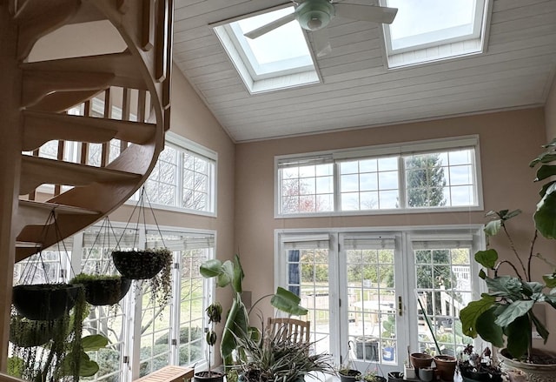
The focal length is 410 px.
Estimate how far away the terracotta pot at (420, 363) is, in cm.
409.4
